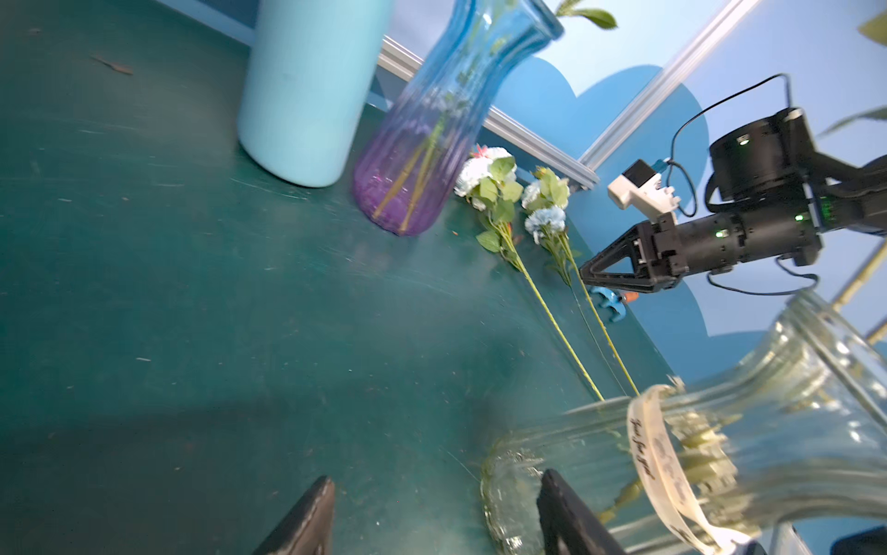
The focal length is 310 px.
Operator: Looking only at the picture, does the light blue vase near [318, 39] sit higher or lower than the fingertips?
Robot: In the picture, the light blue vase near [318, 39] appears higher than the fingertips.
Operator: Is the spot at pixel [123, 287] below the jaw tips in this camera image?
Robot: No.
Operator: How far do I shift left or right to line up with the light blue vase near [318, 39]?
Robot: 8.3 centimeters to the left.
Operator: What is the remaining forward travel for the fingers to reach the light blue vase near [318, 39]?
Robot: That'd be 20.6 centimeters.
